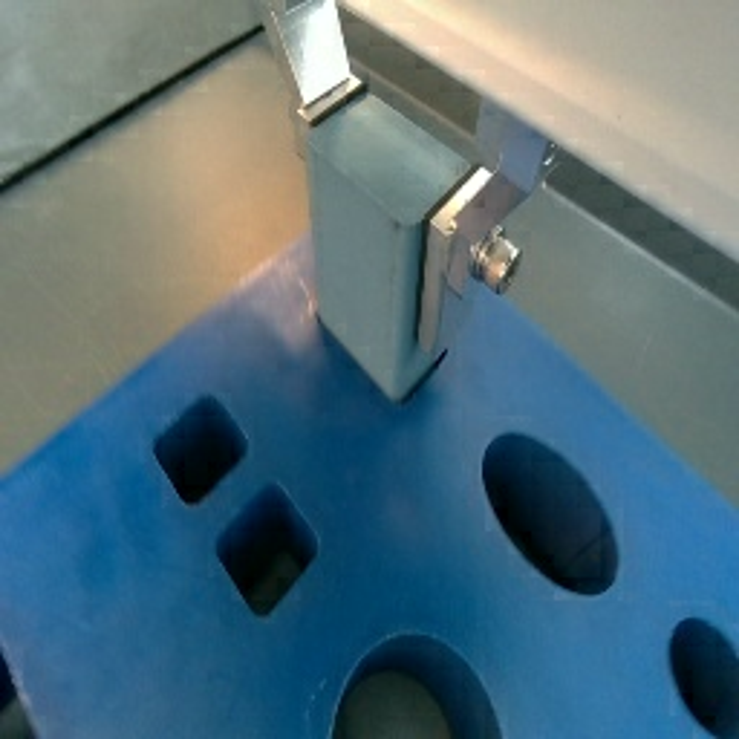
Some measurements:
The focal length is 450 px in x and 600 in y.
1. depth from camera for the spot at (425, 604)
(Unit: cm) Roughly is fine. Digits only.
12
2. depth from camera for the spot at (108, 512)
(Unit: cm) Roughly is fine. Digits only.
13
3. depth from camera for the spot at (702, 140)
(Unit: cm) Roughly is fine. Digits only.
6
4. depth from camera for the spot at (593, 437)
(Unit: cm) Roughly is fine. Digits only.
15
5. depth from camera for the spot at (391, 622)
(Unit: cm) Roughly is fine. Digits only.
12
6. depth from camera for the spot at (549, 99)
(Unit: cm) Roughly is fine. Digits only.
8
